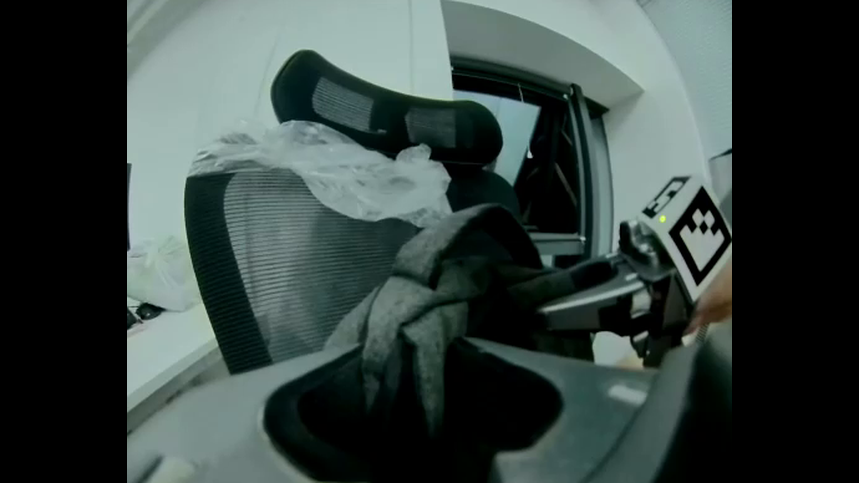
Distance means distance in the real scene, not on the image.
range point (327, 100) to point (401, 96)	6.2 inches
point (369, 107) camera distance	10.0 inches
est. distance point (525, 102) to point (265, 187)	55.6 inches
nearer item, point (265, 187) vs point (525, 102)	Point (265, 187)
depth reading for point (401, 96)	11.9 inches
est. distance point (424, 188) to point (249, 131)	8.6 inches
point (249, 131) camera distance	4.9 inches
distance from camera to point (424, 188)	9.9 inches
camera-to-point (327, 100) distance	7.8 inches
